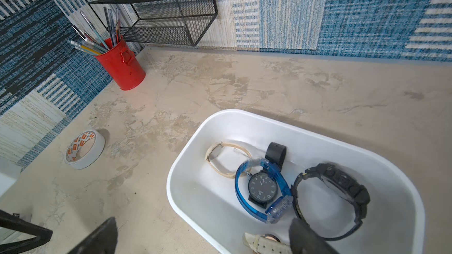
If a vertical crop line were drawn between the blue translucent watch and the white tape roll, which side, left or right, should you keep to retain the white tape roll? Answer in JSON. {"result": "left"}
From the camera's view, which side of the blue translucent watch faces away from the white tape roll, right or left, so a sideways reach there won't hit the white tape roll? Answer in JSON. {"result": "right"}
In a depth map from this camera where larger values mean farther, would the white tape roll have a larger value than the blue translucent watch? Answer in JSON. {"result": "yes"}
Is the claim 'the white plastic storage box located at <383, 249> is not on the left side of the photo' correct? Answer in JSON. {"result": "yes"}
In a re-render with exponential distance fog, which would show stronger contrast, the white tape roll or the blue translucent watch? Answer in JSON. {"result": "the blue translucent watch"}
